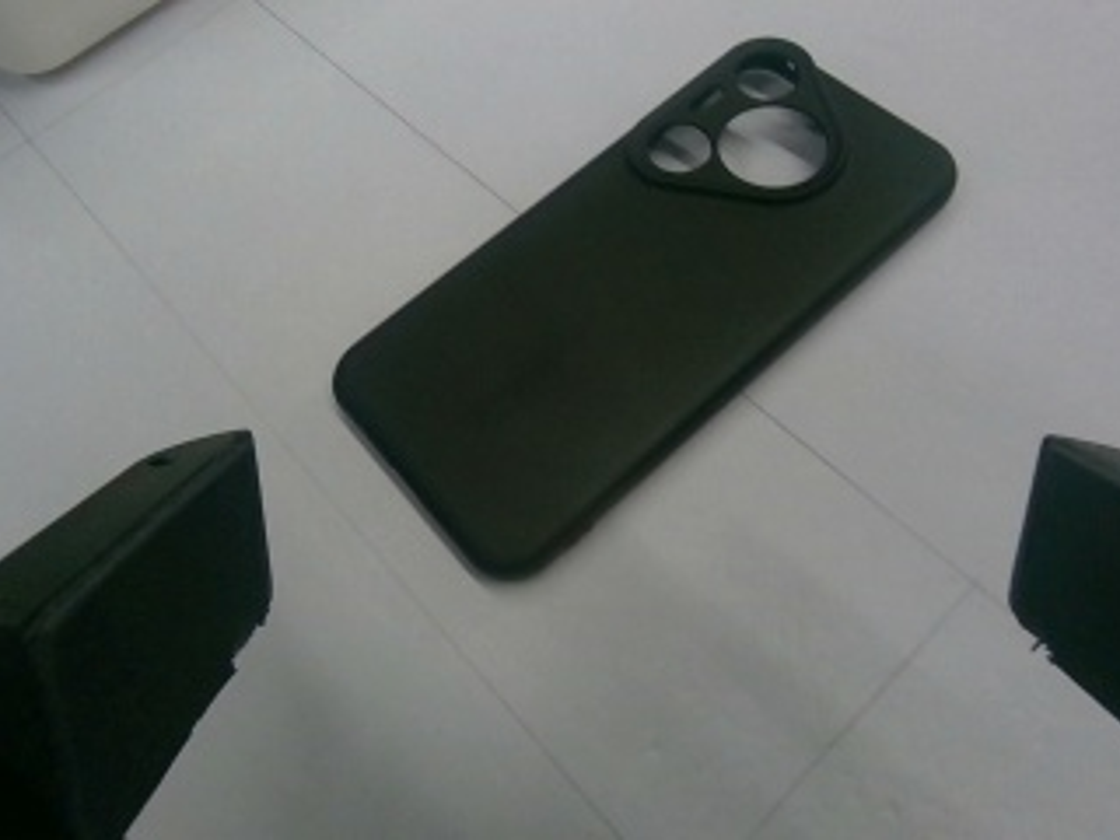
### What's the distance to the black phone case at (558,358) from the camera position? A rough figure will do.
The camera sees the black phone case at (558,358) at a depth of 19 centimetres.

